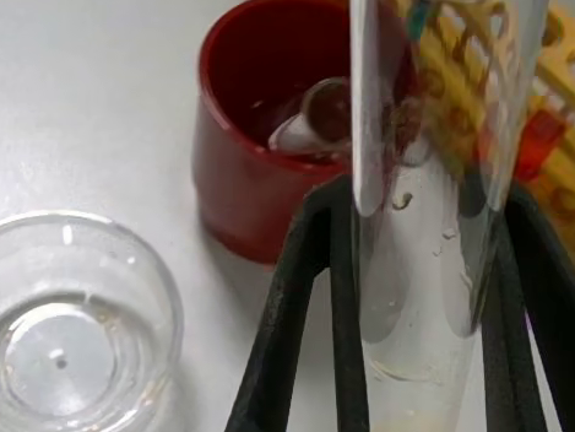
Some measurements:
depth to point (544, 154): 368 millimetres
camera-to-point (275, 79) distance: 336 millimetres
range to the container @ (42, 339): 317 millimetres
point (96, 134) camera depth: 367 millimetres
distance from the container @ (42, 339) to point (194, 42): 167 millimetres
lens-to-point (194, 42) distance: 404 millimetres
